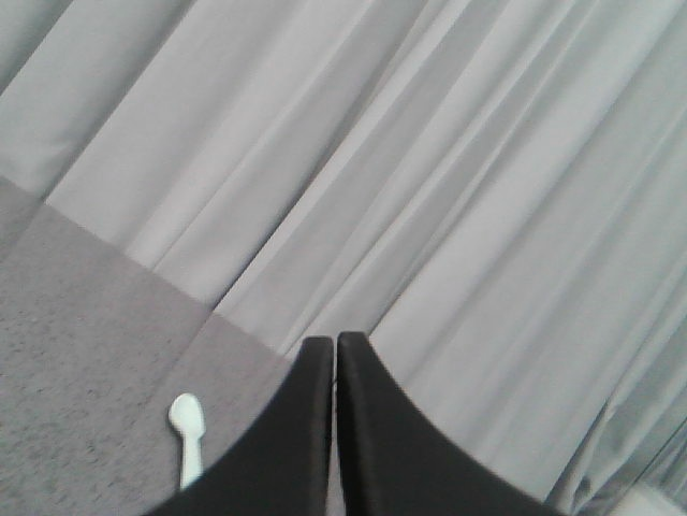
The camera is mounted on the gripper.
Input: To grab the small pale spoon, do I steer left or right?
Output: left
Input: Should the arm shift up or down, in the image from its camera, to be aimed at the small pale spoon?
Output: down
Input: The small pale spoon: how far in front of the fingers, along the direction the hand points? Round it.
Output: 10 in
